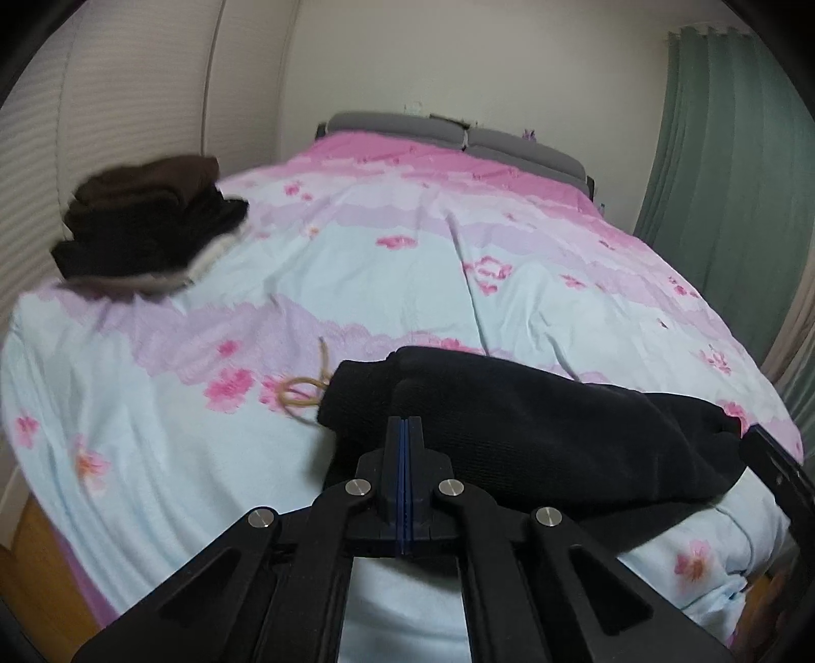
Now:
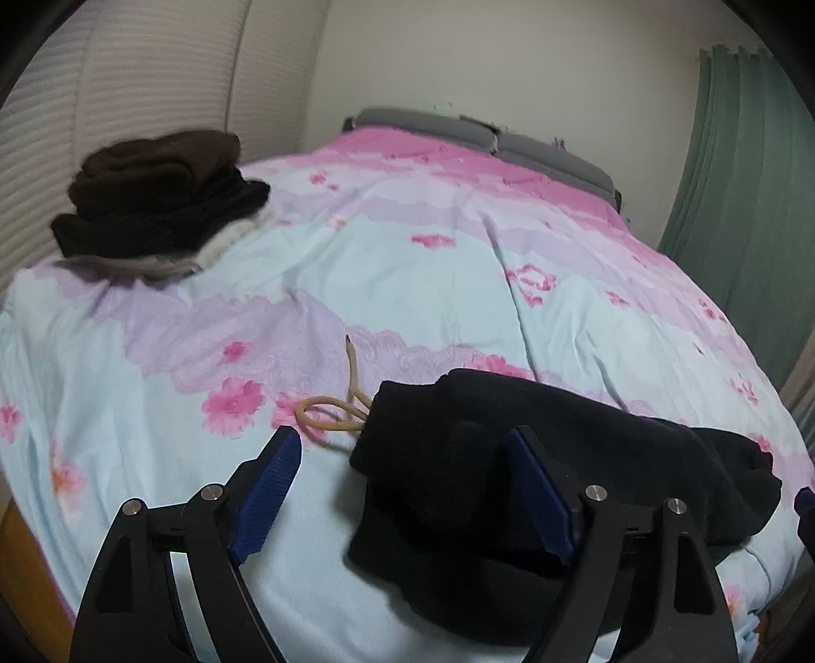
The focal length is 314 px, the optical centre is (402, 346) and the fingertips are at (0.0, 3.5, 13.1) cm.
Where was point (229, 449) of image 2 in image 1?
[229, 421]
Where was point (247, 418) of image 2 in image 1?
[241, 397]
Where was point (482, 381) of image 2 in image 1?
[428, 354]
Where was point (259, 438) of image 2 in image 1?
[251, 411]
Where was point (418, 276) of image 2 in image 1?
[382, 275]
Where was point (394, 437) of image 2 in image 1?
[352, 402]
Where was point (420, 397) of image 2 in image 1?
[373, 370]
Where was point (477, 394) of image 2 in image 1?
[423, 364]
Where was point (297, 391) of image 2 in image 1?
[280, 375]
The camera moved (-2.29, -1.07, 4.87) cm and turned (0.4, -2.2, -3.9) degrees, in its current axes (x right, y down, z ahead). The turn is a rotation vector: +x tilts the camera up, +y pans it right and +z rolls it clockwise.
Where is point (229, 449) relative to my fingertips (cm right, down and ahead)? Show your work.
Match in image 1: (229, 421)
Lens distortion: too large to triangulate
Depth ≈ 15.1 cm
Right of the camera ≈ -9.7 cm
Down from the camera ≈ 5.8 cm
From the fingertips = (right, down, depth) - fingertips = (-9.7, 5.8, 15.1) - (0.0, 3.5, 13.1) = (-9.7, 2.3, 2.0) cm
Would the fingertips close on that exact spot? no
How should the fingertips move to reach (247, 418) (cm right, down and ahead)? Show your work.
Match in image 1: (241, 397)
Lens distortion: too large to triangulate
Depth ≈ 16.9 cm
Right of the camera ≈ -9.3 cm
Down from the camera ≈ 4.3 cm
From the fingertips = (right, down, depth) - fingertips = (-9.3, 4.3, 16.9) - (0.0, 3.5, 13.1) = (-9.3, 0.8, 3.8) cm
Would the fingertips close on that exact spot? no
